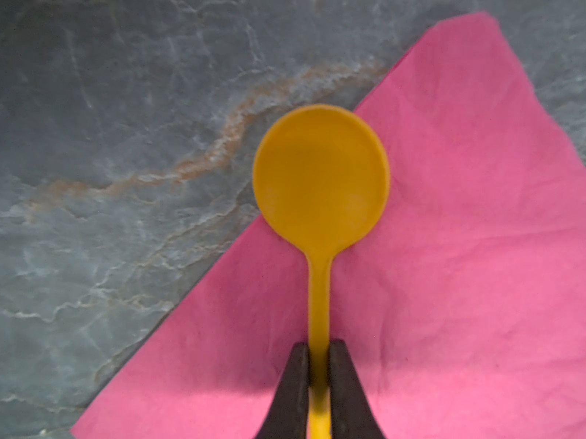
How far is the spot at pixel <457, 255> from the napkin at <490, 266> (mm)? Spell it out.

thirteen millimetres

depth from camera for the napkin at <490, 266>
Give it in mm. Spell it out.

eighty-six millimetres

How far does the camera sit from the spot at pixel <47, 86> (mm)? Spell it out.

eighty-seven millimetres

depth from camera for the spot at pixel <467, 24>
Give it in mm. Spell it out.

seventy-one millimetres

how far apart the spot at pixel <519, 202> and the spot at pixel <47, 86>
Give it in mm. Spell it out.

one hundred sixty-three millimetres

For my depth test, please say which of the spot at pixel <78, 62> and the spot at pixel <183, 406> is the farther object.

the spot at pixel <183, 406>

How far is the spot at pixel <519, 202> from me, looking through this camera (mm)? Spell it out.

eighty-one millimetres

